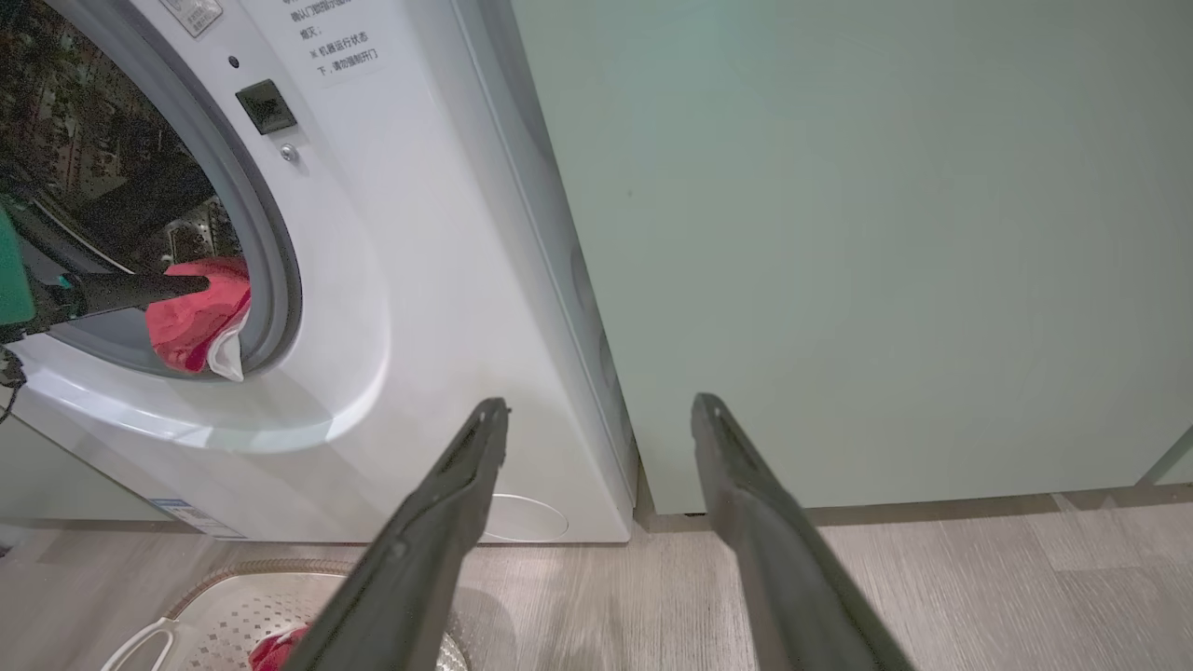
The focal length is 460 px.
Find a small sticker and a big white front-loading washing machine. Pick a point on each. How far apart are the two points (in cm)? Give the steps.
Small sticker: pixel (175, 506), depth ~ 54.6 cm
Big white front-loading washing machine: pixel (387, 206), depth ~ 22.8 cm
Offset across the image ~ 50.6 cm
Depth offset = 54.6 - 22.8 = 31.8 cm
Straight-line distance = sqrt(offset across the image**2 + depth offset**2) = sqrt(50.6**2 + 31.8**2) = 59.8 cm
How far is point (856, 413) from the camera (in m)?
0.313
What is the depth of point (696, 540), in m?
0.483
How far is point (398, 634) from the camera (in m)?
0.055
